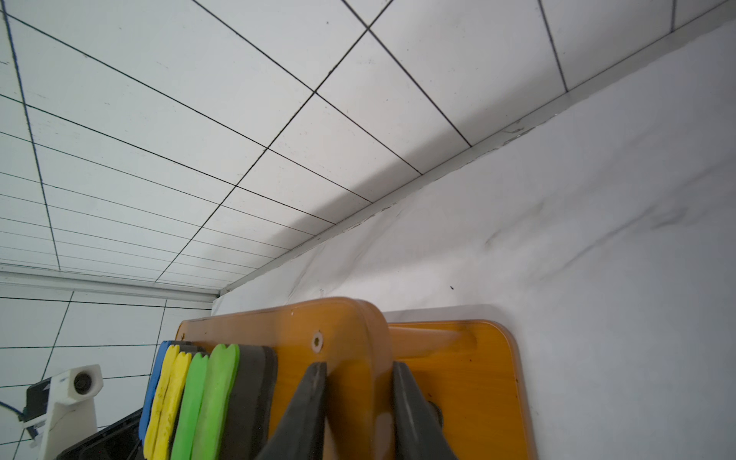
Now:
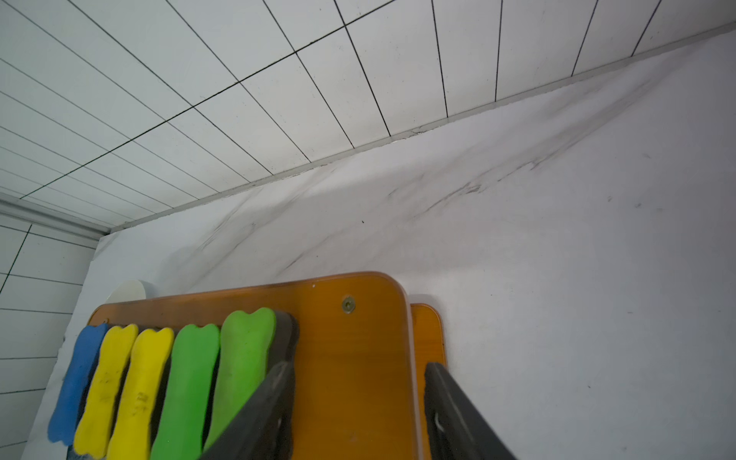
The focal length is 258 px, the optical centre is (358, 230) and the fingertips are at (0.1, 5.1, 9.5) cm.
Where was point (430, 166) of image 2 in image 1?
[554, 186]
